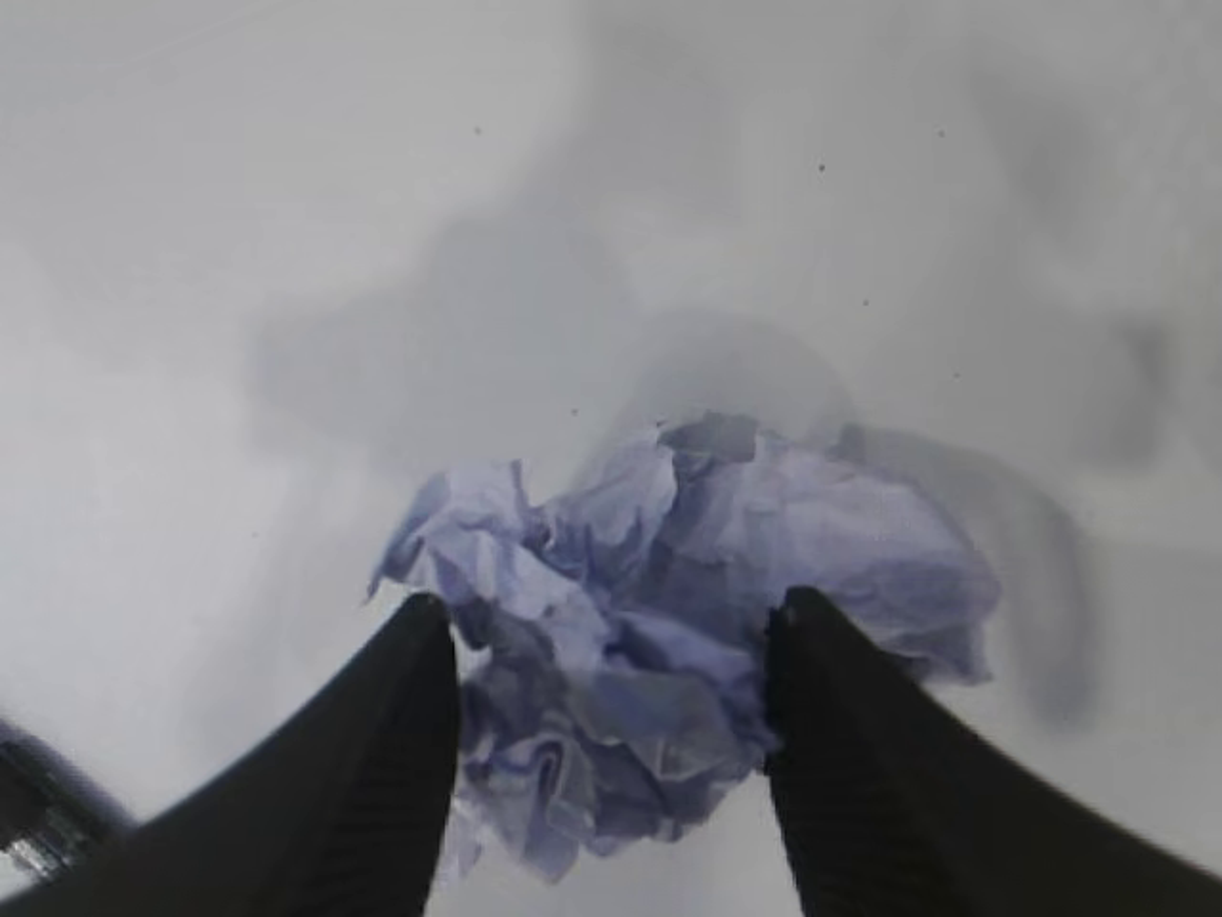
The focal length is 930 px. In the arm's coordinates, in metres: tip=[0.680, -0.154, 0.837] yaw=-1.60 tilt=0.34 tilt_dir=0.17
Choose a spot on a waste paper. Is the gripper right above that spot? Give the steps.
Waste paper: at (676, 621)
Spot straight below the gripper: (606, 619)
Gap right in the picture ≈ 0.009 m
Gap up in the picture ≈ 0.002 m
Picture right, in the arm's axes = (cos(yaw), sin(yaw)) = (cos(-1.60), sin(-1.60)) = (-0.029, -1.000)
Picture up, in the arm's axes = (-sin(yaw), cos(yaw)) = (1.000, -0.029)
Move = gap right × picture right + gap up × picture up = 0.009 × (-0.029, -1.000) + 0.002 × (1.000, -0.029) = (0.002, -0.009) m
Goal = tip + move = (0.680, -0.154) + (0.002, -0.009) = (0.682, -0.163) m
Distance to move = √(0.002² + (-0.009)²) = 0.009 m
Lined up (within 0.02 m)? 0.009 < 0.02, so yes
